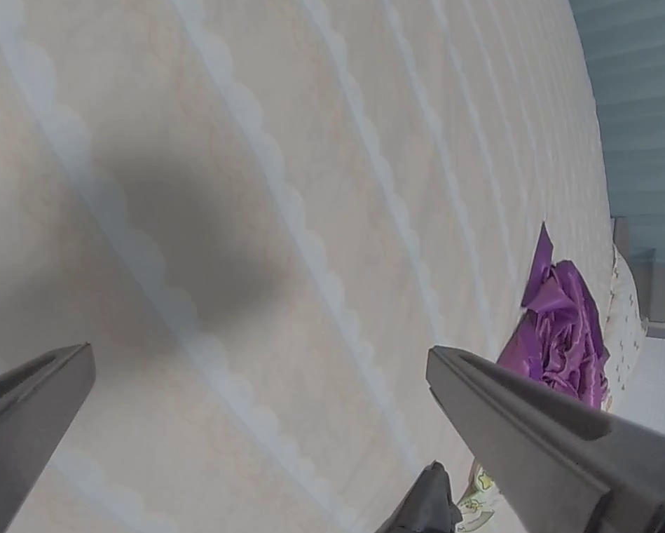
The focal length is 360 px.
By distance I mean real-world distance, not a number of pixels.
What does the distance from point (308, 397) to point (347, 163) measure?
0.454 ft

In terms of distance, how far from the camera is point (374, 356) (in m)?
0.25

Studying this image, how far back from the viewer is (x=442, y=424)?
1.151 ft

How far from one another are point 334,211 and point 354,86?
78mm

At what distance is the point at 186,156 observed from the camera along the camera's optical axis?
14.0 cm

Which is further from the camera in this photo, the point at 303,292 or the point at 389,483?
the point at 389,483

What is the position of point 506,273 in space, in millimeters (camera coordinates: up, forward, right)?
(-13, 411, 197)

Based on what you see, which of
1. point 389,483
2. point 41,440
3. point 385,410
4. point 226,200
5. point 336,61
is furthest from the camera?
point 389,483

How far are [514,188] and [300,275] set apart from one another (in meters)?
0.33

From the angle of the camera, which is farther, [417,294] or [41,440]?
[417,294]

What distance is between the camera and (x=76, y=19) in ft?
0.31

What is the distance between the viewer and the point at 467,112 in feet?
1.02

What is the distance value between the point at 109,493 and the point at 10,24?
7.99 inches

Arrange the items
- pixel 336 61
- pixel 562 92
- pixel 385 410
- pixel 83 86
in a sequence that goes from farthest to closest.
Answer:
1. pixel 562 92
2. pixel 385 410
3. pixel 336 61
4. pixel 83 86

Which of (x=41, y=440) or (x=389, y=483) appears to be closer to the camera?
(x=41, y=440)

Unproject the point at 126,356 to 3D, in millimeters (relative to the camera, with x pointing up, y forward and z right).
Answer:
(-41, 136, -82)

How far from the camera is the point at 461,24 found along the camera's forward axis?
0.976 ft

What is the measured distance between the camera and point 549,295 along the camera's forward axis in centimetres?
44.1

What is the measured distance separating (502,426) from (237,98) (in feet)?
0.51

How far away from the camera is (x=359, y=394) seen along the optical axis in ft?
0.82

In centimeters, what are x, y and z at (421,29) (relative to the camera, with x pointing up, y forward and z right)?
(18.2, 25.0, 7.9)

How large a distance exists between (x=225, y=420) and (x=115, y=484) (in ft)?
0.20

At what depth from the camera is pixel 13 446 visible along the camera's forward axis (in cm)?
5.5
